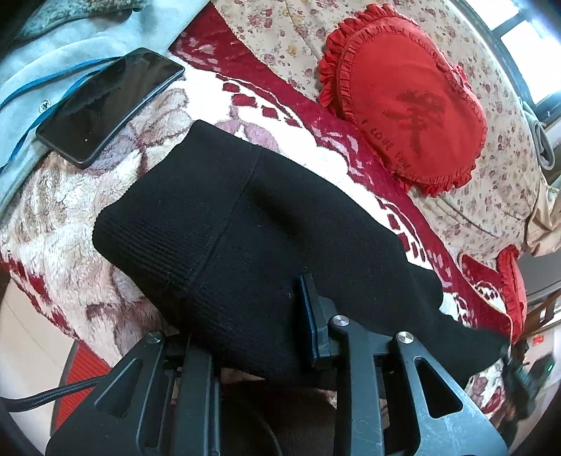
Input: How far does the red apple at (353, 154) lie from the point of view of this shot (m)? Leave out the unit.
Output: Not visible
